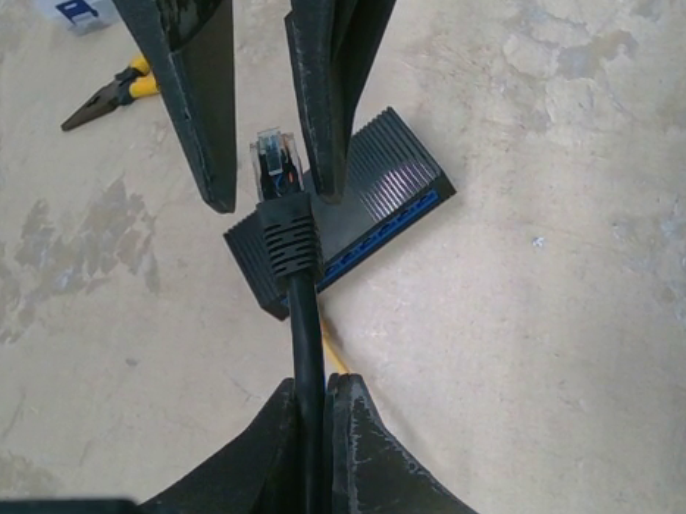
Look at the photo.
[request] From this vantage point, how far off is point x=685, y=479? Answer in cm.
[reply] I'd estimate 29.6 centimetres.
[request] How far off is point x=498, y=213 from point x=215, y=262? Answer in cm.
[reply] Roughly 20.1 centimetres in a straight line.
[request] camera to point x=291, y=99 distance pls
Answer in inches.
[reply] 18.9 inches, roughly.
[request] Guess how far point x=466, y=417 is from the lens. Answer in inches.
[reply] Close to 13.7 inches.
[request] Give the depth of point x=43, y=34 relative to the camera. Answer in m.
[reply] About 0.637 metres.
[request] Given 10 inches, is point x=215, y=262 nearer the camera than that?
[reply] no
